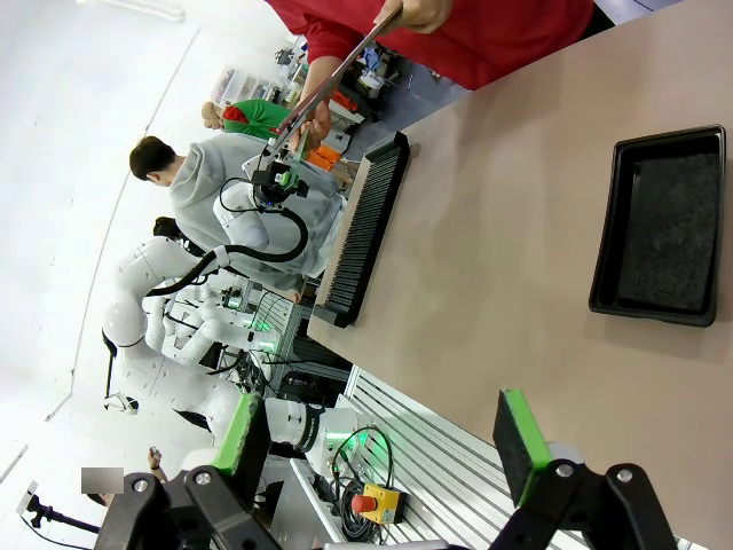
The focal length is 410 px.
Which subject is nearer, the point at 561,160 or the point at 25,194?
the point at 561,160

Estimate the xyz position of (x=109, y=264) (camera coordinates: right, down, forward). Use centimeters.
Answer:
(-321.6, -24.7, 442.2)

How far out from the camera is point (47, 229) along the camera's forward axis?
3.941 m

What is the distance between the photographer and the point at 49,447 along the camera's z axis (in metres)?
2.980

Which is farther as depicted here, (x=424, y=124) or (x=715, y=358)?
(x=424, y=124)

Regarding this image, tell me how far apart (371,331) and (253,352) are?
1.431 meters

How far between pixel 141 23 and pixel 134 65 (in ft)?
2.042

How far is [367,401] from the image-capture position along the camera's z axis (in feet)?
3.521

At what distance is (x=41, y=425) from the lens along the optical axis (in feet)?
10.679

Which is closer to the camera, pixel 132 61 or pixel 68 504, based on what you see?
pixel 68 504

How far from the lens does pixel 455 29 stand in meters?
0.623

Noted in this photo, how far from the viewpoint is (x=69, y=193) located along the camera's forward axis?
402.4 cm

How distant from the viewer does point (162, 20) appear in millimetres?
4113

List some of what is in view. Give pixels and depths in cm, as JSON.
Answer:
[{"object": "red stop button", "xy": [367, 502], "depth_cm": 76.5}]

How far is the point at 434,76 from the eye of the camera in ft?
10.812

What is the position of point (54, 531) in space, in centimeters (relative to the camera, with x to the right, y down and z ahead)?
(-234.1, 184.3, 200.1)

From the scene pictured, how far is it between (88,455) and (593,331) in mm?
4547

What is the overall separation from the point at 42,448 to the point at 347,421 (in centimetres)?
384.2
